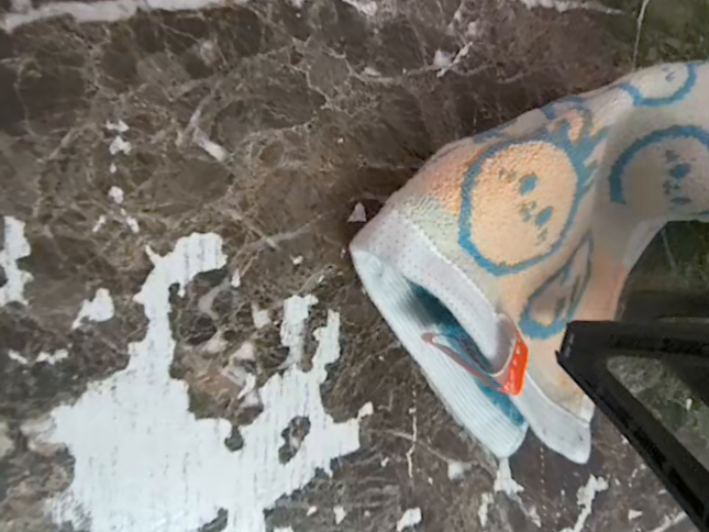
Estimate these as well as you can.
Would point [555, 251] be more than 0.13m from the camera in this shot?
yes

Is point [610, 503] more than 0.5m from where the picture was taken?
no

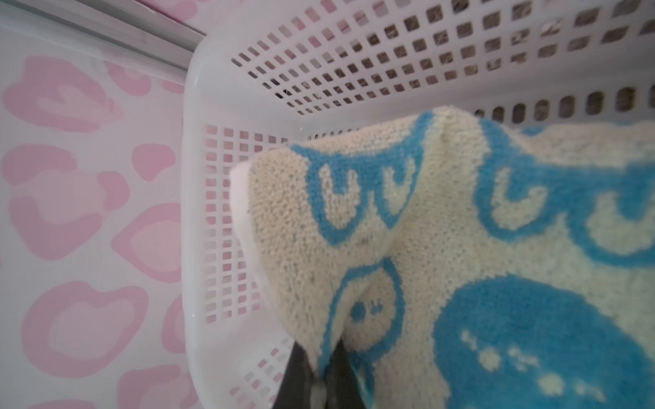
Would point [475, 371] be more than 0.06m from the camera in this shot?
yes

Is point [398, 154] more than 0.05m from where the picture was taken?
yes

